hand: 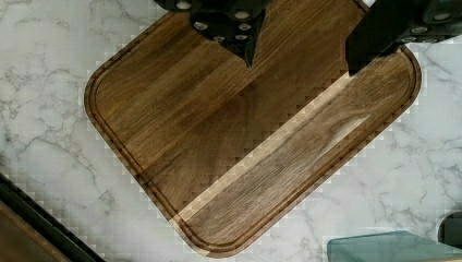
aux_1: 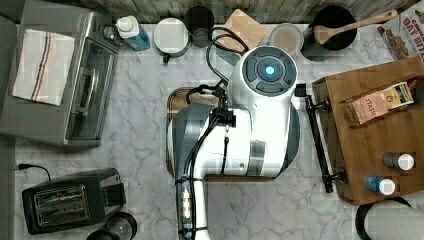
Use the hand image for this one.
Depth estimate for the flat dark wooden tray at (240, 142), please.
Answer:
44.6 cm
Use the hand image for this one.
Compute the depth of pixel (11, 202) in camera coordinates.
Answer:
37.7 cm
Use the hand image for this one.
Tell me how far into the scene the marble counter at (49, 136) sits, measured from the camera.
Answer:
46.5 cm
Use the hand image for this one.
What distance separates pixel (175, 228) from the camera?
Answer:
43.3 cm
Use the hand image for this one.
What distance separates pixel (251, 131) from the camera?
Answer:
44.8 cm
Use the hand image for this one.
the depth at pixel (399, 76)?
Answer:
45.8 cm
